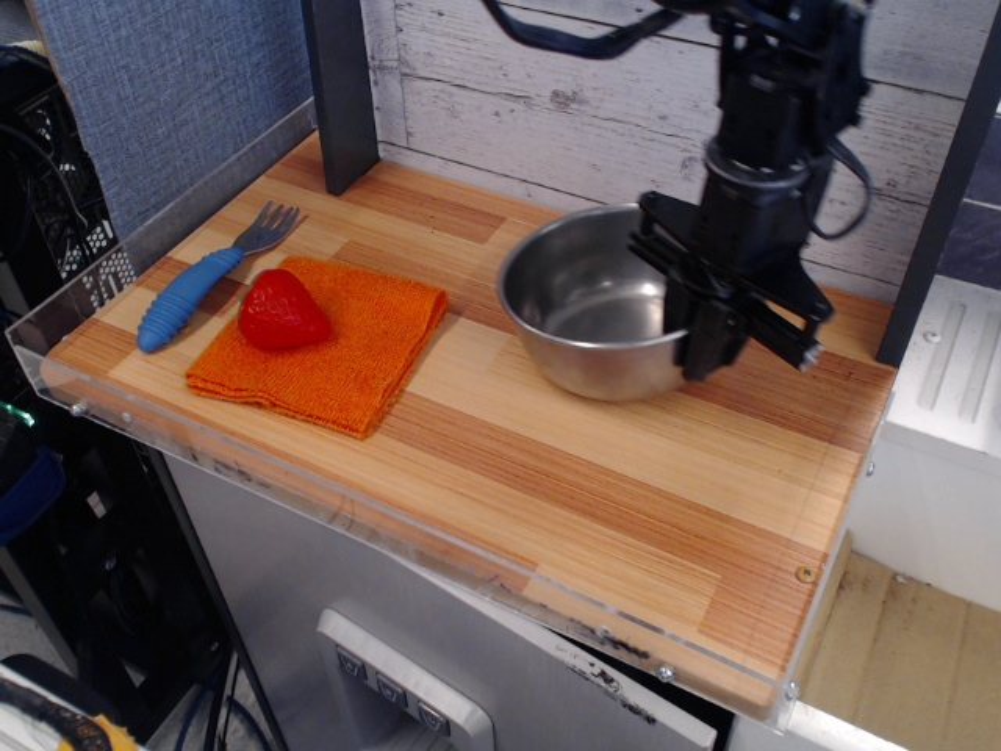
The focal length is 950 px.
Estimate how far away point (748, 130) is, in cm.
34.9
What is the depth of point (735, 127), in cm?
35.2
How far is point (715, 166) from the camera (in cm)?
35.9
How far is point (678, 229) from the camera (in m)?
0.406
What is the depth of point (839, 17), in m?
0.305
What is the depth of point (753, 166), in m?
0.356
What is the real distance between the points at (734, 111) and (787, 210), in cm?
5.1
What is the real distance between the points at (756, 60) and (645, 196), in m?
0.087
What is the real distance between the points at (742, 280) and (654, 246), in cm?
5.5
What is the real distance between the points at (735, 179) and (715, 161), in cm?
1.2
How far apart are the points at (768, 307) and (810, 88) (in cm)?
9.7
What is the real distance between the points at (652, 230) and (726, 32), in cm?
11.2
